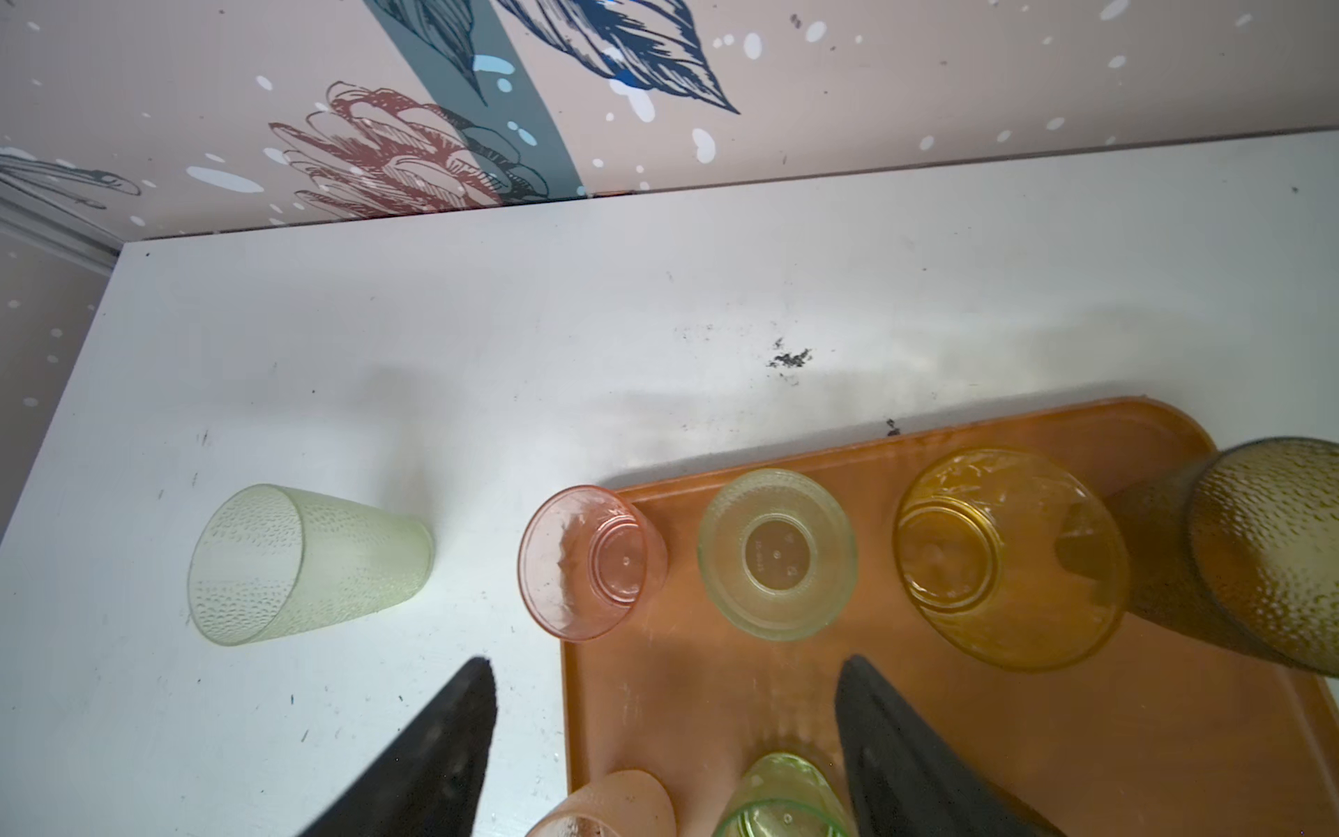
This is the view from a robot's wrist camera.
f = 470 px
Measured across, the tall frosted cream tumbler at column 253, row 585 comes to 7.7 cm.
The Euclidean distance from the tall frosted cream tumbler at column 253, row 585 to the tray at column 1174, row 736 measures 51.3 cm.
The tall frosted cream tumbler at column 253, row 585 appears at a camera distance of 29.0 cm.
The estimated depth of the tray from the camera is 23.2 cm.
